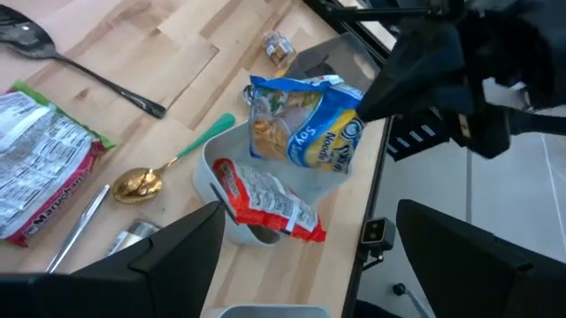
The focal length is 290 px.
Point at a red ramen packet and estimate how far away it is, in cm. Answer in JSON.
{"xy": [266, 204], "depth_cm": 29.4}
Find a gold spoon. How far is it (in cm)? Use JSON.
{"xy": [138, 185], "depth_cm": 31.2}
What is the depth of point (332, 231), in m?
0.459
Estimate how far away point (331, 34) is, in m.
0.647
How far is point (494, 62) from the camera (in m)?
0.193
